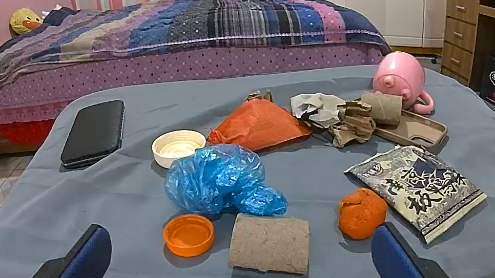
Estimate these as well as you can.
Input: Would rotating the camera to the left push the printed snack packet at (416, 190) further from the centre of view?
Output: Yes.
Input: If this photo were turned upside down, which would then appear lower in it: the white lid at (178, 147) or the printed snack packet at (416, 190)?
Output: The white lid.
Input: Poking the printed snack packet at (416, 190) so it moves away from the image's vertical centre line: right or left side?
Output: Left.
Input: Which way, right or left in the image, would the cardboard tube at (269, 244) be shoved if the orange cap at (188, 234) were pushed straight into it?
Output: Right.
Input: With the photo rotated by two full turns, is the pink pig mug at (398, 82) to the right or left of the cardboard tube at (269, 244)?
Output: Right.
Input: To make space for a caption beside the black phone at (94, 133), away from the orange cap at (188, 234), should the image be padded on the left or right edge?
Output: Left.
